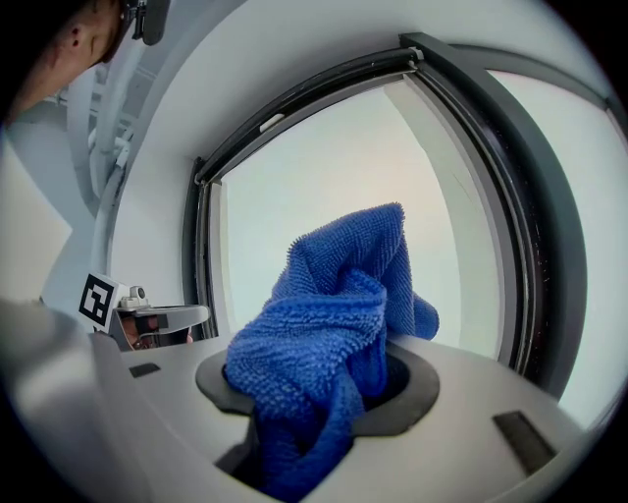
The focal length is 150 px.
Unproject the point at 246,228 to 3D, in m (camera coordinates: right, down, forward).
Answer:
(-0.221, -0.072, 0.455)

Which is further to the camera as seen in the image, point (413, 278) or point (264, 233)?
point (264, 233)

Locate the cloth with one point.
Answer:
[328, 314]

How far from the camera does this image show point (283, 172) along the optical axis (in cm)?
40.1

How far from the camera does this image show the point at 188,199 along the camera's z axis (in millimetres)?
467

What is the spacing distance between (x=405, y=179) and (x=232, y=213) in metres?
0.55

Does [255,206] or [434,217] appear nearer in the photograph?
[434,217]

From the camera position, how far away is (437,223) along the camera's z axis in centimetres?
22.7

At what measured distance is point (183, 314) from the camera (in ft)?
0.50

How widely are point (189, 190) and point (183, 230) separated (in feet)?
0.57

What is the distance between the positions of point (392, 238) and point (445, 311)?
10.58 inches

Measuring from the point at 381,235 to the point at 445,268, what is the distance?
0.821ft

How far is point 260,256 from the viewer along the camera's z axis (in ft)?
1.37

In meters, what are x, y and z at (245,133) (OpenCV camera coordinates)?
(-0.208, -0.353, 0.353)

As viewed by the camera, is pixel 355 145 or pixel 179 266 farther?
pixel 179 266

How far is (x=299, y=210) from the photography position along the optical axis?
0.36 m

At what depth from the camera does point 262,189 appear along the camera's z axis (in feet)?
1.43

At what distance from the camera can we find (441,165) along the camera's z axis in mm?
218
